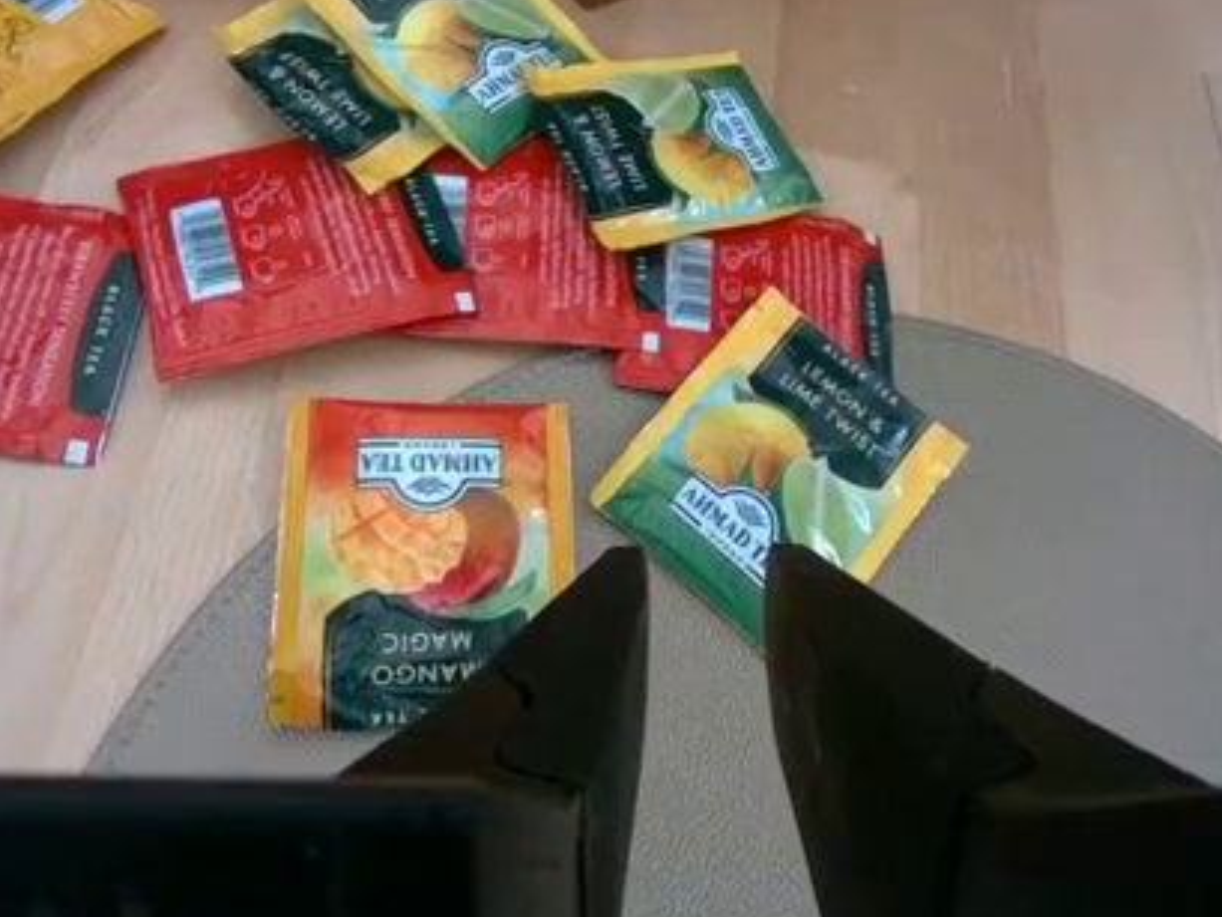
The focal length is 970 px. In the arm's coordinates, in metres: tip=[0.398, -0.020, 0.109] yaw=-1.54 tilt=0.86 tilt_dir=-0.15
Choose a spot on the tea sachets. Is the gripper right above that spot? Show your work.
Tea sachets: pixel (428, 554)
Going straight down, the gripper lands at: (565, 761)
Error right in the picture ≈ -0.033 m
Error up in the picture ≈ 0.043 m
Picture right, in the arm's axes = (cos(yaw), sin(yaw)) = (cos(-1.54), sin(-1.54)) = (0.031, -1.000)
Picture up, in the arm's axes = (-sin(yaw), cos(yaw)) = (1.000, 0.031)
Move = error right × picture right + error up × picture up = -0.033 × (0.031, -1.000) + 0.043 × (1.000, 0.031) = (0.042, 0.034) m
Target = tip + move = (0.398, -0.020) + (0.042, 0.034) = (0.440, 0.014) m
Distance to move = √(0.042² + 0.034²) = 0.054 m
Lined up (within 0.02 m)? 0.054 ≥ 0.02, so no
